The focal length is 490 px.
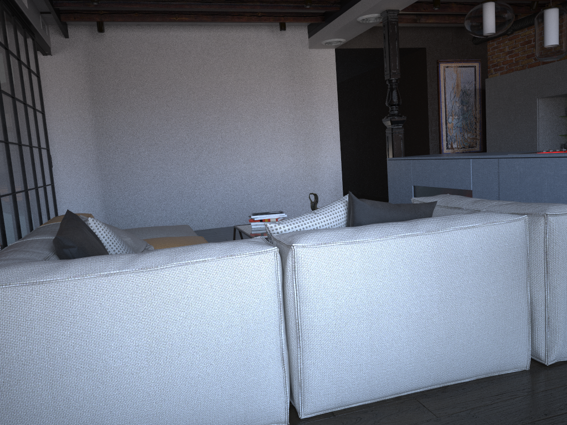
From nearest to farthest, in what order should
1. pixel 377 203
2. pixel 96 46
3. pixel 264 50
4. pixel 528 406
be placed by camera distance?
1. pixel 528 406
2. pixel 377 203
3. pixel 96 46
4. pixel 264 50

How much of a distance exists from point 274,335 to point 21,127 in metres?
3.44

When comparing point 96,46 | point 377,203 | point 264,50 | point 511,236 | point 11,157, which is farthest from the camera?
point 264,50

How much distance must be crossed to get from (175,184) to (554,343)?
537cm

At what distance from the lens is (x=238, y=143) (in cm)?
684

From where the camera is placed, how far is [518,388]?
190cm

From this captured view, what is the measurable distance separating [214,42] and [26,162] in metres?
3.34

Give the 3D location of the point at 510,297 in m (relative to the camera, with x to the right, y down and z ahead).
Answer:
(0.91, 0.33, 1.96)

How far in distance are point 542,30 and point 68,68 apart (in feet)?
17.4

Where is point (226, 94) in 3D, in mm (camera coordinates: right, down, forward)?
(-777, -1662, 6723)

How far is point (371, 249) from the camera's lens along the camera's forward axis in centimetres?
179

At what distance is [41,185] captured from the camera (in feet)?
15.5

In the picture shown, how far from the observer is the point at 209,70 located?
6627mm

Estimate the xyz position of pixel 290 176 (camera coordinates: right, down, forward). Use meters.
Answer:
(0.11, -0.56, 7.10)

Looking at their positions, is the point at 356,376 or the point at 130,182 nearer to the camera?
the point at 356,376

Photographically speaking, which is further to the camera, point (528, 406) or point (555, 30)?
point (555, 30)

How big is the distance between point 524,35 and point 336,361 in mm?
6982

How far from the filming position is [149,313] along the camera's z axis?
1560 millimetres

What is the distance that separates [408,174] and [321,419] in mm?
3379

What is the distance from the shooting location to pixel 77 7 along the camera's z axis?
16.6 ft

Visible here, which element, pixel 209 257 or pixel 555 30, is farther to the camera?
pixel 555 30

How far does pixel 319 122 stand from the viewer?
7143 millimetres

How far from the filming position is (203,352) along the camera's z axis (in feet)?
5.26
